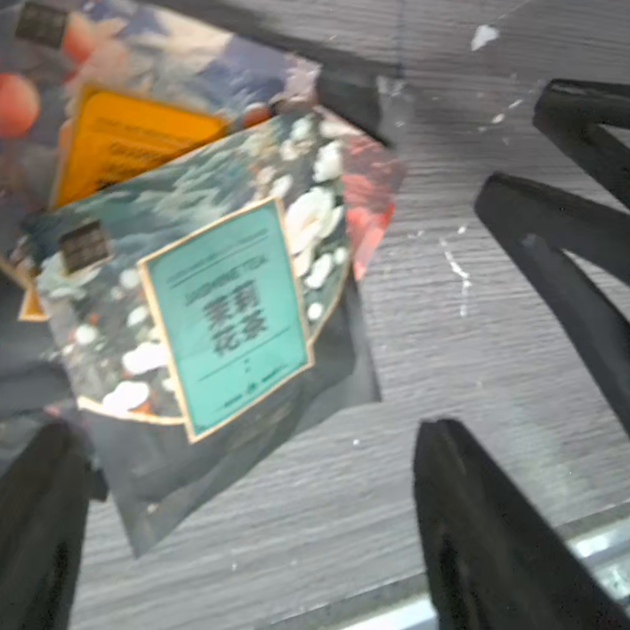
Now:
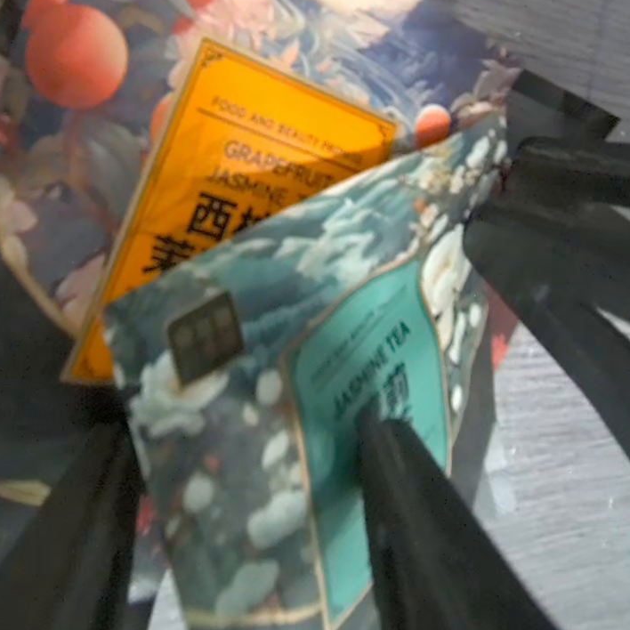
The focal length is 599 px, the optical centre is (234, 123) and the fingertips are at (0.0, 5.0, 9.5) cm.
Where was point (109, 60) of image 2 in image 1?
[26, 104]
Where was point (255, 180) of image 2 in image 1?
[133, 167]
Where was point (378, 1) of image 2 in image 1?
[201, 42]
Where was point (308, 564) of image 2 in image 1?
[170, 391]
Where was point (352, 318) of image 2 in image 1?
[210, 246]
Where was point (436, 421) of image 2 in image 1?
[291, 324]
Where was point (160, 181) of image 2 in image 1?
[70, 176]
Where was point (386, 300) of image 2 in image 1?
[244, 238]
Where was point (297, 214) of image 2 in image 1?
[151, 177]
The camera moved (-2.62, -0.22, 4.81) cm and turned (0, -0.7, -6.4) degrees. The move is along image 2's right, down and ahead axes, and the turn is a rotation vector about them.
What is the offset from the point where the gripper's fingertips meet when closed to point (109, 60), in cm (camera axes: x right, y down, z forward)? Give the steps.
Match in image 1: (26, 104)
Lens distortion: small
With the camera's turn undone = (26, 104) rotated by (0, 0.7, 6.4) degrees = (38, 82)
Shift in x = 38 - 109 = -71 px
Pixels from centre = 38 - 234 = -196 px
Depth = (focal length * move right - pixels from centre * move ahead) / shift = (599 * (-2.62) - (-196) * 4.81) / (-71) = (-1569.38 - (-942.76)) / (-71) = -626.62 / (-71) = 8.8 cm
Right of the camera = (x - centre x) * depth / focal length = (109 - 234) * 8.8 / 599 = -1.8 cm
Down from the camera = (y - centre y) * depth / focal length = (60 - 123) * 8.8 / 599 = -0.9 cm
Offset = (right, down, depth) - fingertips = (-1.8, -0.9, 8.8) - (0.0, 5.0, 9.5) = (-1.8, -5.9, -0.7) cm
Would closing now pinch that exact spot? no
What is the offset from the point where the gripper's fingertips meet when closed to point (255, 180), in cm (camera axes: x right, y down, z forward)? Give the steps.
Match in image 1: (133, 167)
Lens distortion: small
With the camera's turn undone = (133, 167) rotated by (0, 0.7, 6.4) degrees = (136, 156)
Shift in x = 136 - 255 = -119 px
Pixels from centre = 136 - 234 = -98 px
Depth = (focal length * move right - pixels from centre * move ahead) / shift = (599 * (-2.62) - (-98) * 4.81) / (-119) = (-1569.38 - (-471.38)) / (-119) = -1098 / (-119) = 9.2 cm
Right of the camera = (x - centre x) * depth / focal length = (255 - 234) * 9.2 / 599 = 0.3 cm
Down from the camera = (y - centre y) * depth / focal length = (180 - 123) * 9.2 / 599 = 0.9 cm
Offset = (right, down, depth) - fingertips = (0.3, 0.9, 9.2) - (0.0, 5.0, 9.5) = (0.3, -4.1, -0.3) cm
Would closing now pinch that exact spot? no
